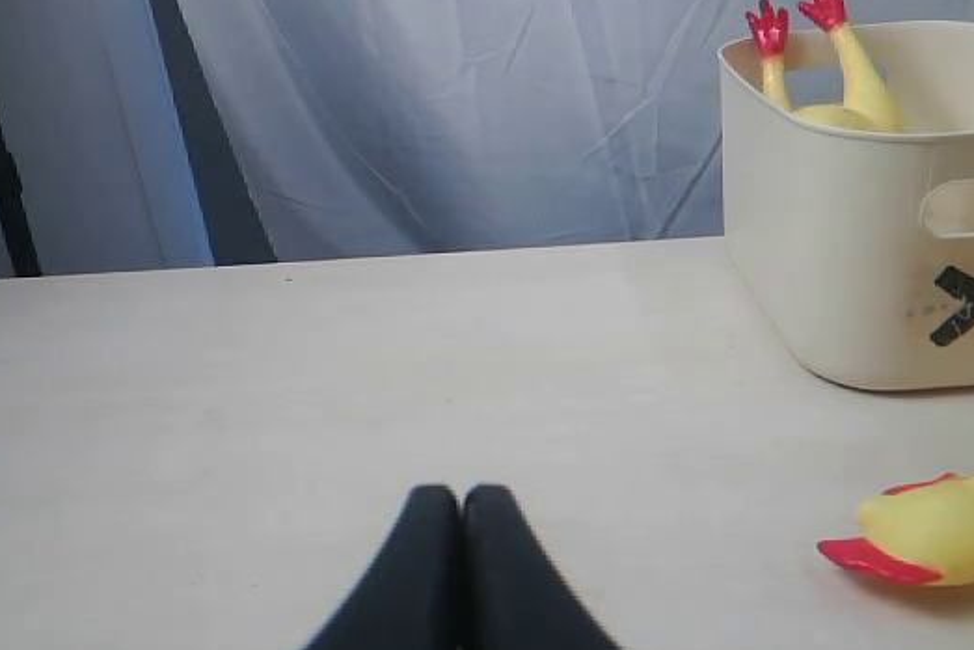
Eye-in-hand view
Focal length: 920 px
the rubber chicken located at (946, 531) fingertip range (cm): 31.0
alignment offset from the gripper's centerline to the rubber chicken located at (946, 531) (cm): 18.9 right / 13.7 down
